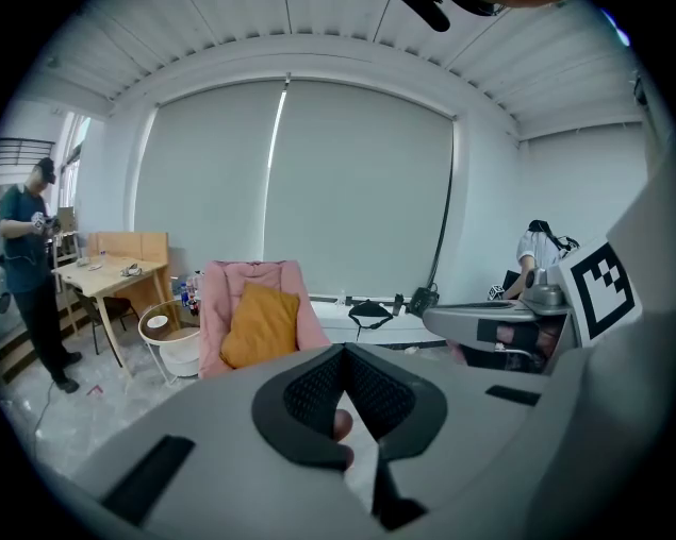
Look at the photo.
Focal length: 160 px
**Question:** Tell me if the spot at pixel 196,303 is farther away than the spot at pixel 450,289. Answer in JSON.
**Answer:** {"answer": false}

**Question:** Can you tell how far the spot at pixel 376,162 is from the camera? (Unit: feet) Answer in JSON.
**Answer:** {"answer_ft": 4.1}

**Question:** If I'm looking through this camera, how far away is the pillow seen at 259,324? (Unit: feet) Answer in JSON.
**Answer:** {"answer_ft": 2.5}

